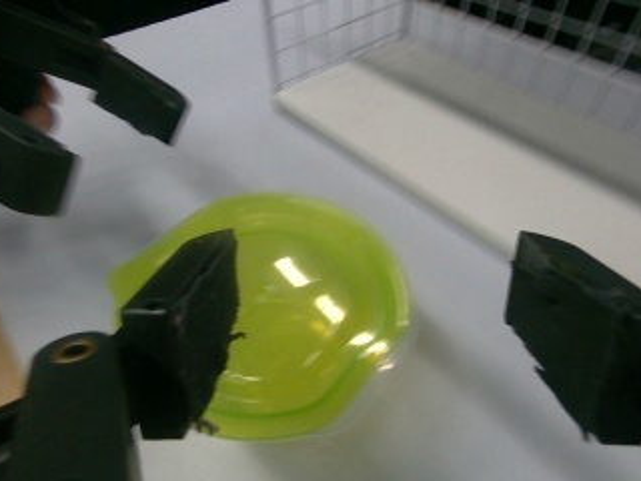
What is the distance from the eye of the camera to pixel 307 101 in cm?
34.3

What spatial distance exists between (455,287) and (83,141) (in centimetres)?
29.5

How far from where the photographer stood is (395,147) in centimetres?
30.2

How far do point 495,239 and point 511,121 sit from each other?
0.395 feet

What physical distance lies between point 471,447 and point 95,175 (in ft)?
0.953

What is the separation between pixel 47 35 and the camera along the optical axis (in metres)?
0.178

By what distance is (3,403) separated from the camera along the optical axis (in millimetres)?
204

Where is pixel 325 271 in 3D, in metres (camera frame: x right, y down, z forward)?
(0.002, 0.013, 0.182)

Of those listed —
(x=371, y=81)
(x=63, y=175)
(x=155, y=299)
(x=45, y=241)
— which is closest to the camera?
(x=155, y=299)

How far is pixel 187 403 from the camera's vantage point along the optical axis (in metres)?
0.072

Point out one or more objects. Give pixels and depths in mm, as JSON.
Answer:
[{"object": "yellow-green lidded plastic container", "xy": [287, 309], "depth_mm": 180}]

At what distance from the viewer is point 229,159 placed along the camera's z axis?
317 mm

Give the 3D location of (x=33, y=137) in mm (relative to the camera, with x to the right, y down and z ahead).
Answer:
(-80, -29, 122)

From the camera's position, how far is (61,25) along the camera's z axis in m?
0.187

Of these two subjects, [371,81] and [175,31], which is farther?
[175,31]

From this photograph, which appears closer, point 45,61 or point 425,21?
point 45,61

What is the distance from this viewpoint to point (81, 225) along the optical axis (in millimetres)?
278

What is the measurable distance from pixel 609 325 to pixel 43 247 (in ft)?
0.962
